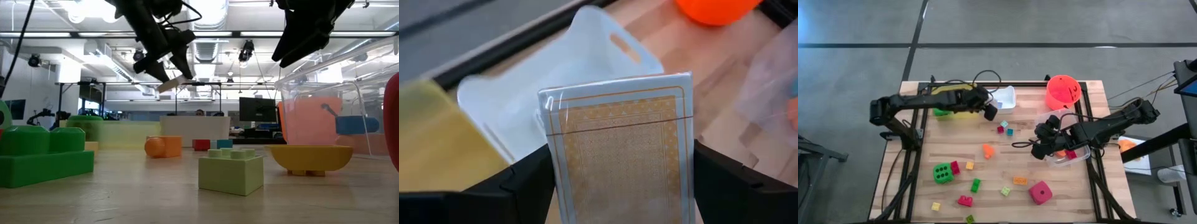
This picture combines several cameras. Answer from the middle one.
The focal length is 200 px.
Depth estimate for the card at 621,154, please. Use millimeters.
89 millimeters, roughly.

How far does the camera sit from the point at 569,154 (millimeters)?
Its depth is about 89 millimeters.

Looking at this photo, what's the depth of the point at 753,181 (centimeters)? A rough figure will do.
Close to 6 centimeters.

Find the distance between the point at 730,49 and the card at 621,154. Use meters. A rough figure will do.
I get 0.39 meters.

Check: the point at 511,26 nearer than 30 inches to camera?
Yes.

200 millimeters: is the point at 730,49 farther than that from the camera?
Yes.

